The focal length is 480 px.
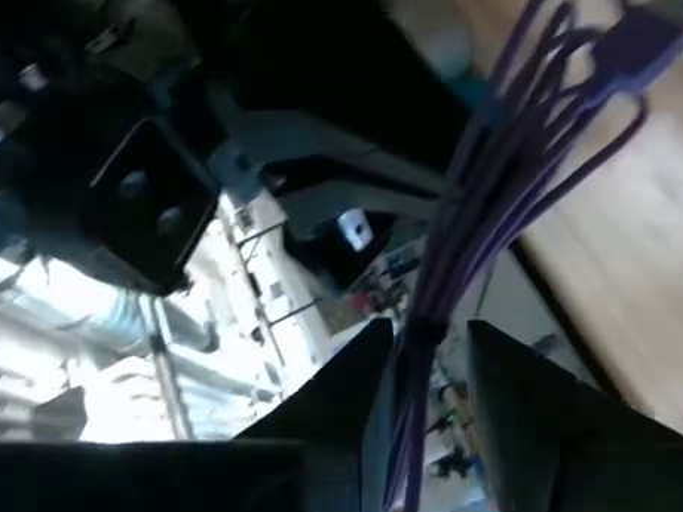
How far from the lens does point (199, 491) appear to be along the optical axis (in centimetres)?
3.6

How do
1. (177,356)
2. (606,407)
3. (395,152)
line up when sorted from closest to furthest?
(606,407) → (395,152) → (177,356)

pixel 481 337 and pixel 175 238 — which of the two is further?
pixel 175 238

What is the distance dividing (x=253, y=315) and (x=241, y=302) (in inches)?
6.47

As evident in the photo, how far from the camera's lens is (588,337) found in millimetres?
523

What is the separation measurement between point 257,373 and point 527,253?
13.202 ft

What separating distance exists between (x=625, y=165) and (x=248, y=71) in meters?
0.301

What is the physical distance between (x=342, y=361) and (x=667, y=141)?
29.4 cm

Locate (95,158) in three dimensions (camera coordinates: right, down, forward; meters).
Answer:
(-0.072, -0.029, 0.150)

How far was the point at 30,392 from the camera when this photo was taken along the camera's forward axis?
2.829 meters

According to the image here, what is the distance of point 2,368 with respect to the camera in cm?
274.9

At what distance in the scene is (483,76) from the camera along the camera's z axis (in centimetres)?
48.5

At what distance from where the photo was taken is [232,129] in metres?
0.144

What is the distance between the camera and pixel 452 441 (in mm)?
2871

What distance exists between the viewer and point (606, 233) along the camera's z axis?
1.274ft

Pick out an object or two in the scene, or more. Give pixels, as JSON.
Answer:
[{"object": "plug", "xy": [640, 51]}]

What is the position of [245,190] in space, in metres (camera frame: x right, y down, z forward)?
(-0.035, -0.024, 0.184)

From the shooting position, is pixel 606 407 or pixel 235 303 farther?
pixel 235 303
